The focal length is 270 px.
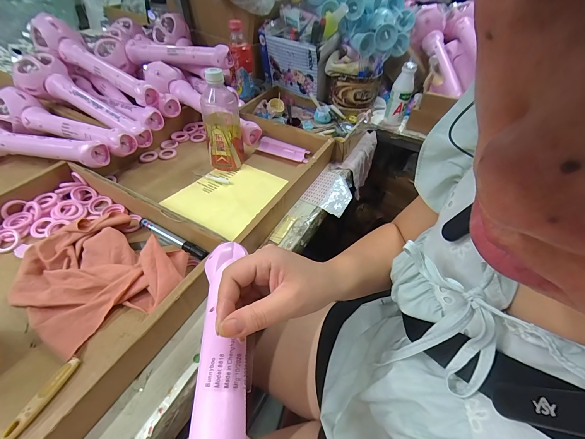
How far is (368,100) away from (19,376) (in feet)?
2.677

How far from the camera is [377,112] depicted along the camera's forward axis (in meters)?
0.801

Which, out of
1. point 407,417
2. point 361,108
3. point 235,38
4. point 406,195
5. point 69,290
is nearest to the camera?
point 407,417

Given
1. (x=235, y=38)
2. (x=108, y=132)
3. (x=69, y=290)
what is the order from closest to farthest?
(x=69, y=290) < (x=108, y=132) < (x=235, y=38)

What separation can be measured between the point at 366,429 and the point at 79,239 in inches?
17.84

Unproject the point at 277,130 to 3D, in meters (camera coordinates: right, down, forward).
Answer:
(-0.034, -0.209, 0.642)

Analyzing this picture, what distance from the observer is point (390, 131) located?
0.746 m

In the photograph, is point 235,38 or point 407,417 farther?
point 235,38

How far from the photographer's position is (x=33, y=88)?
1.865 feet

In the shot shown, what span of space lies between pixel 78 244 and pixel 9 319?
0.114 metres

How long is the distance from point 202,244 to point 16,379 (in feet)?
0.802

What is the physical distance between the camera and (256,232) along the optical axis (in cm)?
42.0

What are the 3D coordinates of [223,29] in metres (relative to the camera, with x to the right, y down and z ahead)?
(-0.187, -0.517, 0.741)

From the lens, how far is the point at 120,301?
14.01 inches

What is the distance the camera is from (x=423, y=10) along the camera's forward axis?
74.1 cm

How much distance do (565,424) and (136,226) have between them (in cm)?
51.4

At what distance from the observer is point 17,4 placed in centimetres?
120.2

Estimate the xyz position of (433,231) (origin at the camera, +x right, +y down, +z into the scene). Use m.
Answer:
(0.141, 0.012, 0.272)

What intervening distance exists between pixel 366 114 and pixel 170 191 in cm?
48.6

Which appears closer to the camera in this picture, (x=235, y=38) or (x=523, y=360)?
(x=523, y=360)

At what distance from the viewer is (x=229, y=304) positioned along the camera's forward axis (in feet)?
0.694

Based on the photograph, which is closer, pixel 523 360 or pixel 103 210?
pixel 523 360

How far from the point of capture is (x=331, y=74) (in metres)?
0.689
